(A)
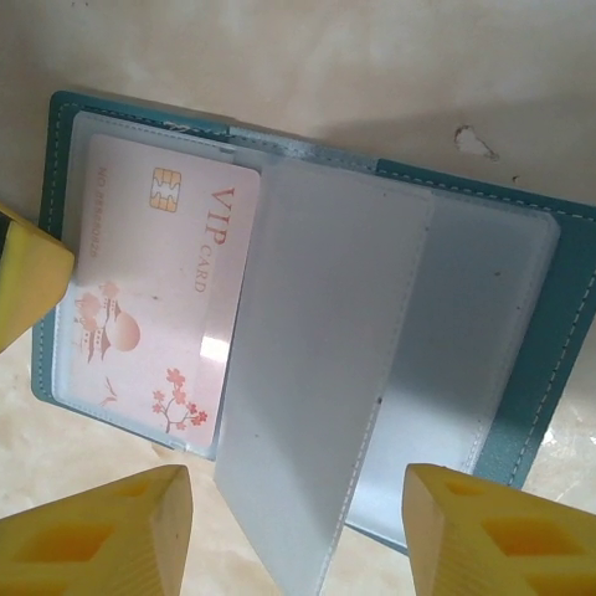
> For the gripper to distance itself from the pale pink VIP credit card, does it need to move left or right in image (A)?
right
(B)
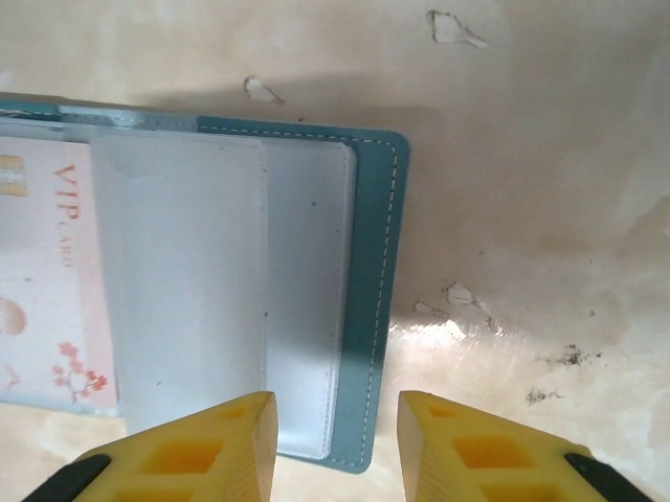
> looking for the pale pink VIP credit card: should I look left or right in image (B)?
left
